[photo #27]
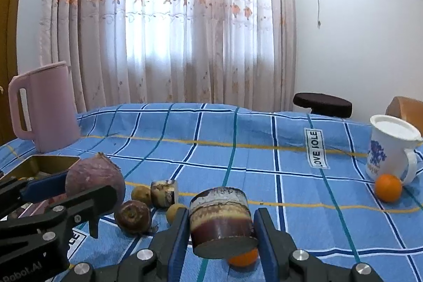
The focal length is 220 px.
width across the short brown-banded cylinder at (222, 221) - 3.2 cm
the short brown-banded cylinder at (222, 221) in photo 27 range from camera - 10.0 cm
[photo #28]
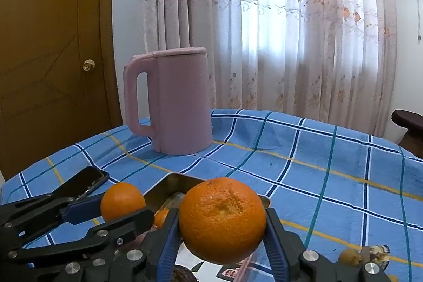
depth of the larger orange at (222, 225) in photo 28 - 9.3 cm
